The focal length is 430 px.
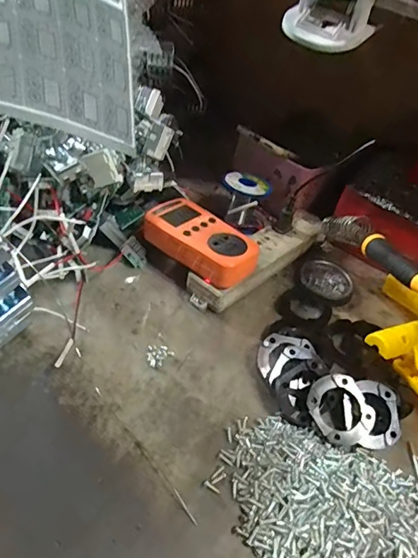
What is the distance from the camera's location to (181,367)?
0.405m

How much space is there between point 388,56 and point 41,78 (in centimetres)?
58.1

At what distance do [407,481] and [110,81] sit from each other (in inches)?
16.51

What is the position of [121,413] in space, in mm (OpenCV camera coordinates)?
(-75, 114, 365)

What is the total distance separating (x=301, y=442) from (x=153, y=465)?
123mm

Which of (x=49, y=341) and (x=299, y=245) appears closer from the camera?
(x=49, y=341)

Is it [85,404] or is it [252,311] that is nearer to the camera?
[85,404]

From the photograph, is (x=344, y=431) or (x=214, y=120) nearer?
(x=344, y=431)

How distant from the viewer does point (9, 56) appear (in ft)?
0.983

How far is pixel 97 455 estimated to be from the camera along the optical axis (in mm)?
342

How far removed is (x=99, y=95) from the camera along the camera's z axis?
1.145ft

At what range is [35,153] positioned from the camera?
0.412m

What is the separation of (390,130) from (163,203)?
0.440 metres

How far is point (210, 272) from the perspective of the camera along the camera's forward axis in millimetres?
444

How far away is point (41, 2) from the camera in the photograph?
0.340 metres

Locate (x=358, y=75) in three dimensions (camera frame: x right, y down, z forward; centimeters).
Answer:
(24.4, -33.2, 70.1)

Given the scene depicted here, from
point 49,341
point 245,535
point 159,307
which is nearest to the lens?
point 245,535

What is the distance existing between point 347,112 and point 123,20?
463mm

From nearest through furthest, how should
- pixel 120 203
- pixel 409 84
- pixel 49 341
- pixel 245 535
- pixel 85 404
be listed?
pixel 245 535, pixel 85 404, pixel 49 341, pixel 120 203, pixel 409 84

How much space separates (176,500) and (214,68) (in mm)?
685

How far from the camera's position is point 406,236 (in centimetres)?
55.2

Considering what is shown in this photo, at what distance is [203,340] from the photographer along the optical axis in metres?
0.437

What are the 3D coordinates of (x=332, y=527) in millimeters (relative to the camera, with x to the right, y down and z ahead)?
(89, 179, 309)
